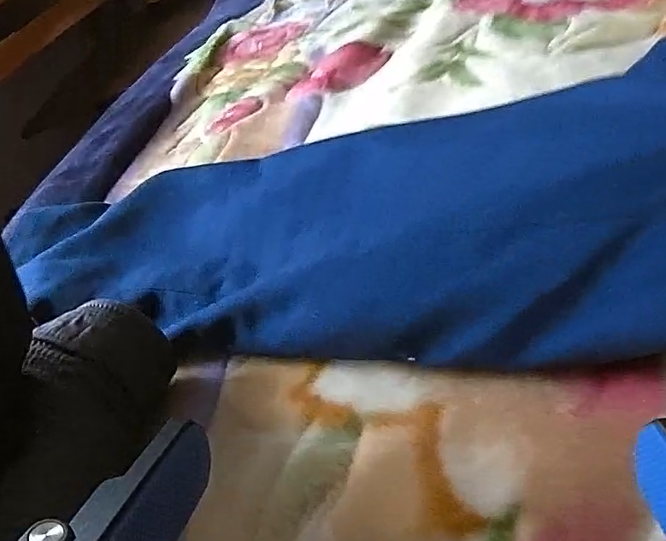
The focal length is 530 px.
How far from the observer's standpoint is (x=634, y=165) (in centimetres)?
15.1

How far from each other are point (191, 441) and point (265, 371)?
0.309 ft

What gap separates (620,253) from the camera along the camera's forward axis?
144 mm

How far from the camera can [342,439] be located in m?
0.167

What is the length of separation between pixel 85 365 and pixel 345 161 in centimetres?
15.5

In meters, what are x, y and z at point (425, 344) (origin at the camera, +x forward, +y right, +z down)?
(0.167, 0.030, 0.024)

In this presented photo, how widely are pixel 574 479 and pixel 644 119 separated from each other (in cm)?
13.0

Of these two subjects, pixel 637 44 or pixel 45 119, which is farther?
pixel 45 119

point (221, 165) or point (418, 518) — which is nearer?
point (418, 518)

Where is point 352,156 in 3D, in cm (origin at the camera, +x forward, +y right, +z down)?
(25.8, 0.9, -5.6)

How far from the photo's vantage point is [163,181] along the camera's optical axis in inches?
12.36

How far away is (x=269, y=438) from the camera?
17.8 cm

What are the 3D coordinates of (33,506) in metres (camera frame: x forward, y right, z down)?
(0.131, -0.095, 0.070)

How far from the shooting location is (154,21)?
3.785ft

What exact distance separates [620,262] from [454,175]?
8.0cm

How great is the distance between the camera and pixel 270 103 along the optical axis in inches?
14.82

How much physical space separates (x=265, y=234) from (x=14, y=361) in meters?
0.129

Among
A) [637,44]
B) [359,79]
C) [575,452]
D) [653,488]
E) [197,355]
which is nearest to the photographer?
[653,488]

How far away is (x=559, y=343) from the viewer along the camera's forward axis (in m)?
0.147

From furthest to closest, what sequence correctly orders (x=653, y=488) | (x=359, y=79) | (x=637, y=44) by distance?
(x=359, y=79), (x=637, y=44), (x=653, y=488)

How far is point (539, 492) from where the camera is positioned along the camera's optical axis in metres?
0.131

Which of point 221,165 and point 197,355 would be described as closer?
point 197,355

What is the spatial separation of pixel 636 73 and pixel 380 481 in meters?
0.241
